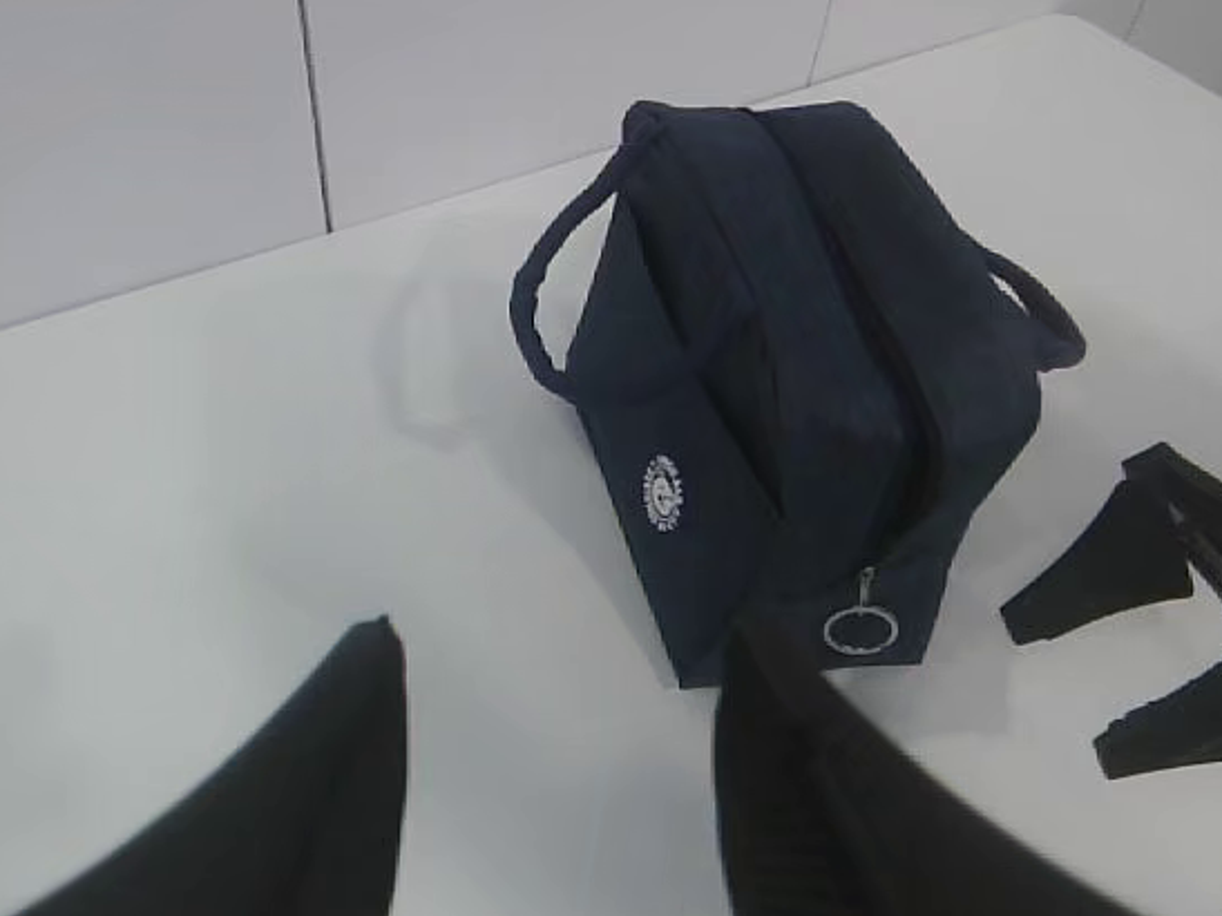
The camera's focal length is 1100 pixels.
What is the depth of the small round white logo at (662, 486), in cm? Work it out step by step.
Real size ~ 3.6 cm
Edges: (662, 456), (662, 532)
Apparent size = 532 - 456 = 76 px
Depth = focal length * real size / apparent size = 1100 * 3.6 / 76 = 52.1 cm
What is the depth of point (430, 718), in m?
0.48
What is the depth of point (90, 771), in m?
0.46
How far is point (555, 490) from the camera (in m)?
0.57
